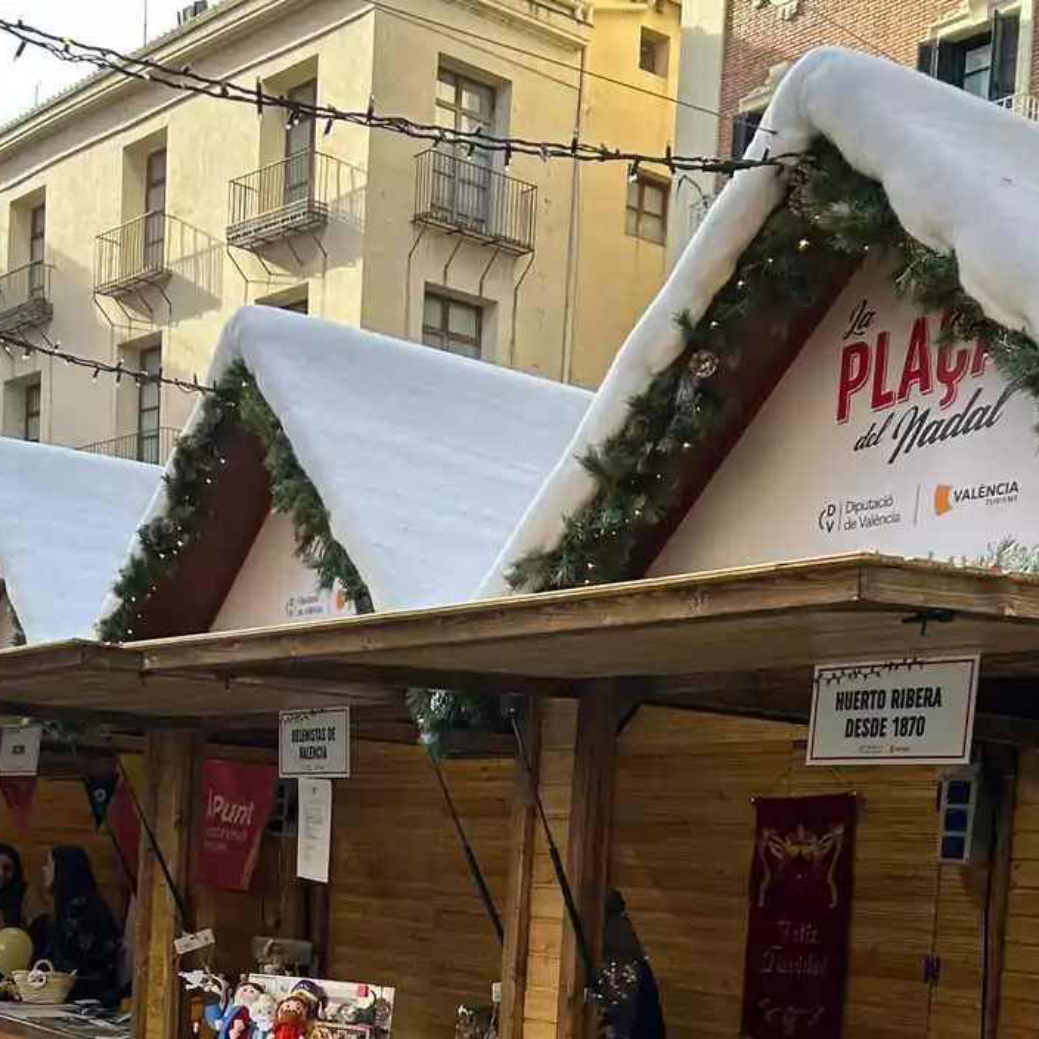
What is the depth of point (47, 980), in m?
9.258
